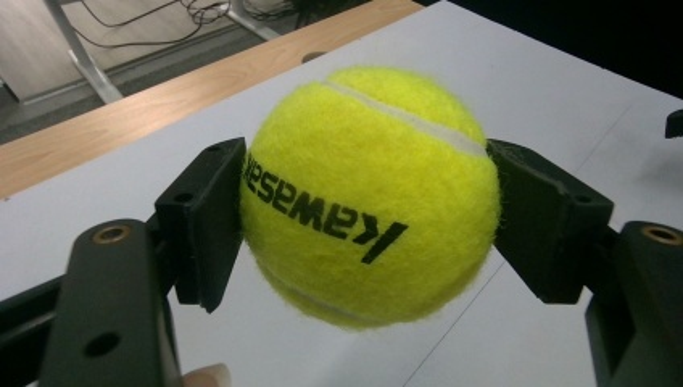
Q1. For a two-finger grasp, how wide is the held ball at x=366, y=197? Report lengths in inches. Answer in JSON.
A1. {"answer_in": 2.7}

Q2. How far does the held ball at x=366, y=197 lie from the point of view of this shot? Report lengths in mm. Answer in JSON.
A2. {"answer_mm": 79}

